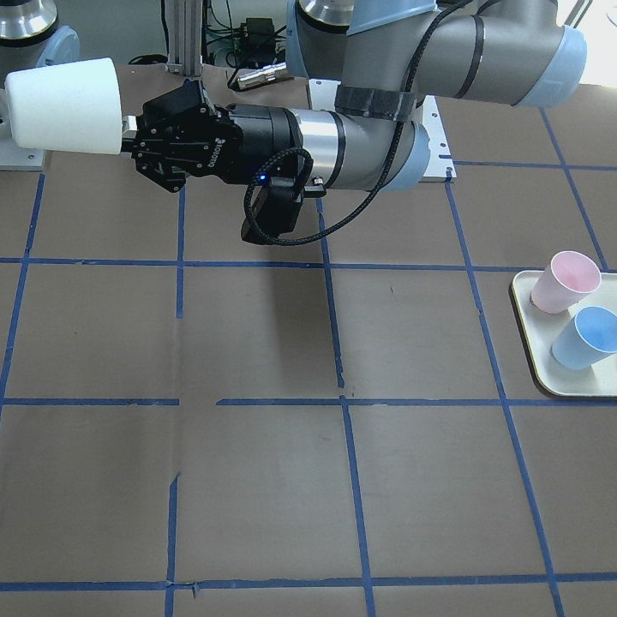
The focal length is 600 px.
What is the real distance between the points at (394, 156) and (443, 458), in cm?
45.0
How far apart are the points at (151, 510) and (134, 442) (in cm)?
9.5
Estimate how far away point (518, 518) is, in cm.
79.5
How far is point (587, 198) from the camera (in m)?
1.085
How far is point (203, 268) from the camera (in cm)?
96.2
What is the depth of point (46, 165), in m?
1.048
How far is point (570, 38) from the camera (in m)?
0.549
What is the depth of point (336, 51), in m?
0.943
